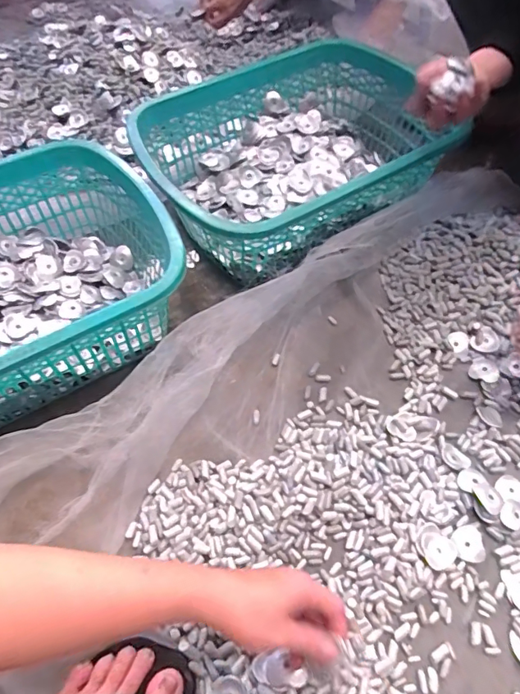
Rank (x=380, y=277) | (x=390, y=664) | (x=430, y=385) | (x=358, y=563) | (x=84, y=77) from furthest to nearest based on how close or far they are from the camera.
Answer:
(x=84, y=77) → (x=380, y=277) → (x=430, y=385) → (x=358, y=563) → (x=390, y=664)

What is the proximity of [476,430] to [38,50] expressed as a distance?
116.6cm

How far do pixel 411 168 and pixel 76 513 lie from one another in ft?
1.978

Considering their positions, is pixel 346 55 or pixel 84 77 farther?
pixel 84 77

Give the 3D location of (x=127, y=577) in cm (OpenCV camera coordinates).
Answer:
(-9.3, 16.3, 33.4)

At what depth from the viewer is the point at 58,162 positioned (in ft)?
2.222

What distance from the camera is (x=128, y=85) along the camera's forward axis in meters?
0.888

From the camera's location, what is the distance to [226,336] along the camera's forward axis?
0.601 meters

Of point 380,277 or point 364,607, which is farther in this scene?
point 380,277

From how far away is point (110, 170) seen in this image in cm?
67.9

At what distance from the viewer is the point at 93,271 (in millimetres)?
698

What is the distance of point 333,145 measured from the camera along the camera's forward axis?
769 millimetres

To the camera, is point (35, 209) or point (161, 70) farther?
point (161, 70)

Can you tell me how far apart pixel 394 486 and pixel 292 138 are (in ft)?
1.844

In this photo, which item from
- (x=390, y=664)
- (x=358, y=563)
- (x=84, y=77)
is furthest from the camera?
(x=84, y=77)

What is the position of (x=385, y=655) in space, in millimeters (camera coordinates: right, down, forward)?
(120, 296, 454)

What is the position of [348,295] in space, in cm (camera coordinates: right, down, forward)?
(13.0, -7.5, 69.6)

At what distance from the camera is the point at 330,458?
0.545 meters

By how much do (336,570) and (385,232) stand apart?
17.53 inches

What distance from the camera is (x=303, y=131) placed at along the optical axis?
77.6 cm

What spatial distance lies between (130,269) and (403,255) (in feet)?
1.377

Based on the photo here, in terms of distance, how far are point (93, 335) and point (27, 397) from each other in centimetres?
12.5

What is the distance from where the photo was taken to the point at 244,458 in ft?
1.835
